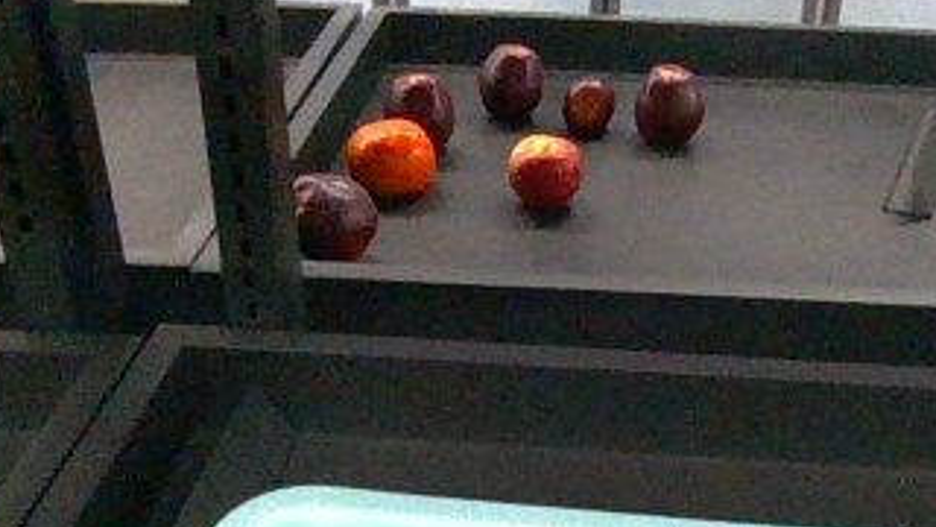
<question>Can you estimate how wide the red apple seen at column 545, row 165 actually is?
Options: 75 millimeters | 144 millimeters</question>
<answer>75 millimeters</answer>
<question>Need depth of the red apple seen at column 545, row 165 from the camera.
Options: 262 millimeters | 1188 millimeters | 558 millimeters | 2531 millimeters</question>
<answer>1188 millimeters</answer>
